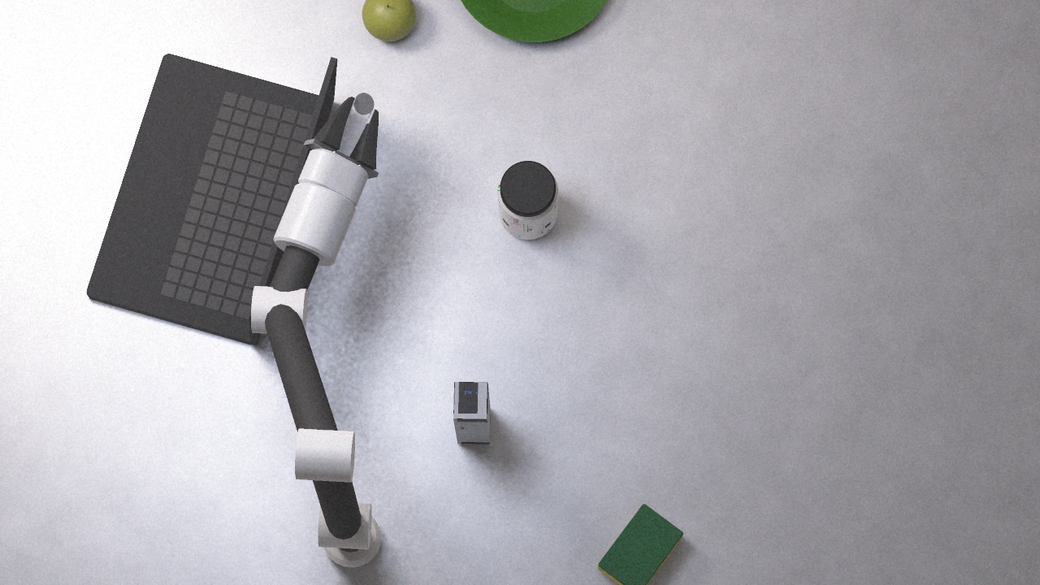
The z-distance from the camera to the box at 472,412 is 3.29 m.
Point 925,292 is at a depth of 3.50 m.
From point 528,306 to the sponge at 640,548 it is 0.33 m.
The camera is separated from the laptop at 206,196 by 3.51 m.
